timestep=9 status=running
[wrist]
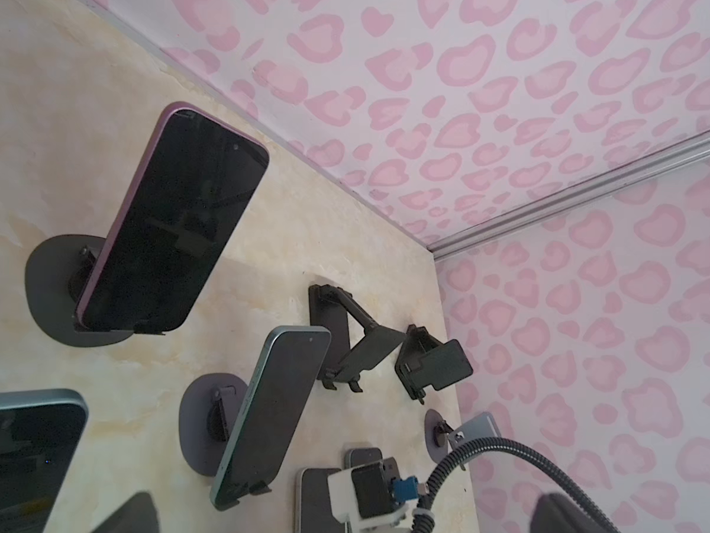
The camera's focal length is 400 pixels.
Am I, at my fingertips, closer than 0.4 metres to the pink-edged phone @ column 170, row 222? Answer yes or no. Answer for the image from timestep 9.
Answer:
Yes.
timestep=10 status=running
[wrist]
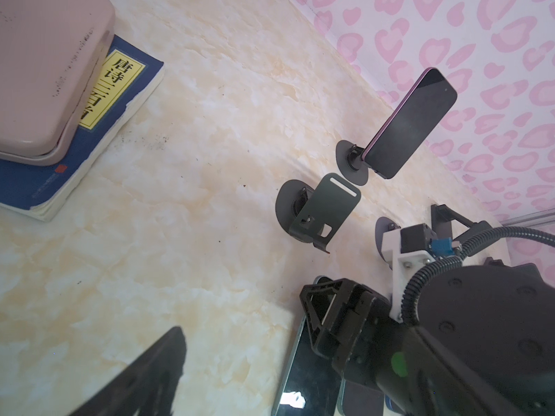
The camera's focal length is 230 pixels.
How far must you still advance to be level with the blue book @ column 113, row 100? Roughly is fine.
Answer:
0.18 metres.
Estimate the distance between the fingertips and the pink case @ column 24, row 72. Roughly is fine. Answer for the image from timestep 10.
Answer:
0.25 metres.
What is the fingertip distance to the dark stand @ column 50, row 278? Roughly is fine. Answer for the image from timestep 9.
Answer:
0.29 metres.
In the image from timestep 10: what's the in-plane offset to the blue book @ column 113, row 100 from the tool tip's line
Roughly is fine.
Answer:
0.17 metres to the left and 0.07 metres up.
